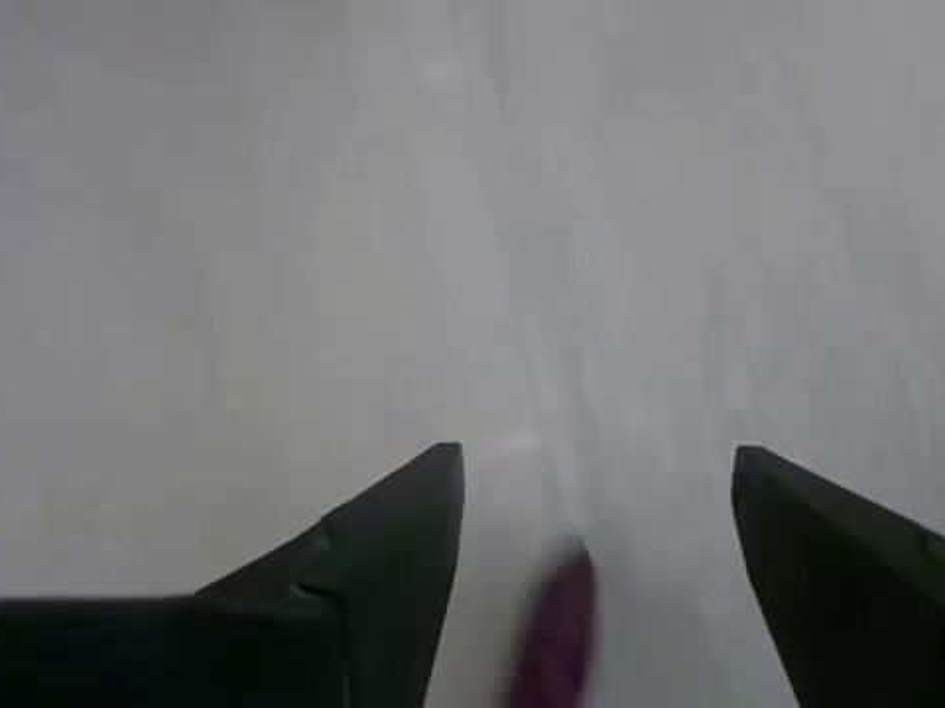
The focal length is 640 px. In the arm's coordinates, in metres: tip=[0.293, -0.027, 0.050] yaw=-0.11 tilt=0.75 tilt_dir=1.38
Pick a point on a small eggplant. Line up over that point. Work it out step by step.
Small eggplant: at (558, 622)
Going straight down, the gripper lands at: (567, 511)
Gap right in the picture ≈ -0.003 m
Gap up in the picture ≈ -0.026 m
Picture right, in the arm's axes = (cos(yaw), sin(yaw)) = (cos(-0.11), sin(-0.11)) = (0.994, -0.110)
Picture up, in the arm's axes = (-sin(yaw), cos(yaw)) = (0.110, 0.994)
Move = gap right · picture right + gap up · picture up = -0.003 · (0.994, -0.110) + (-0.026) · (0.110, 0.994) = (-0.006, -0.026) m
New position = tip + move = (0.293, -0.027) + (-0.006, -0.026) = (0.287, -0.053) m
Distance to move = √((-0.006)² + (-0.026)²) = 0.027 m
Already lined up (within 0.02 m)? 0.027 ≥ 0.02, so no
